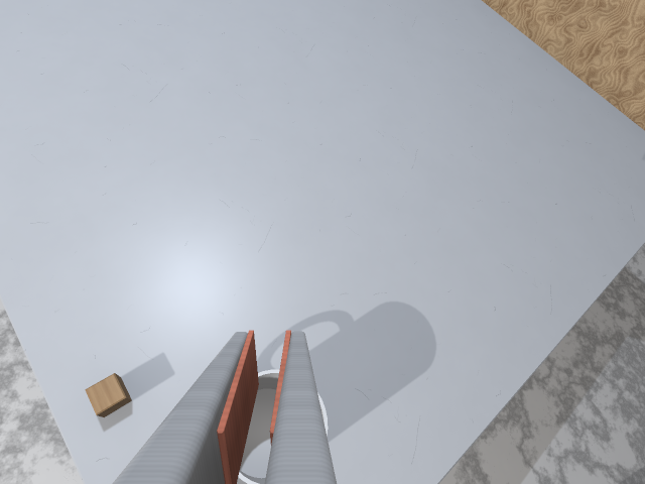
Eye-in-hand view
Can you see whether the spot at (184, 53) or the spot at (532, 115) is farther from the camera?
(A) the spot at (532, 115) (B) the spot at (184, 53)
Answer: A
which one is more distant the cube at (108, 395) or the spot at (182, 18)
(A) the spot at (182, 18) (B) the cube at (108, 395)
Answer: A
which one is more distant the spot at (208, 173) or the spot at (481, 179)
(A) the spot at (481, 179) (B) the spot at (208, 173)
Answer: A
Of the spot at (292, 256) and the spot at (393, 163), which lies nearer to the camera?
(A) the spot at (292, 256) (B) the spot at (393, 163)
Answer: A
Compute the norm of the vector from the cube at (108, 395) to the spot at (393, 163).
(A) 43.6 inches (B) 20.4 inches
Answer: B
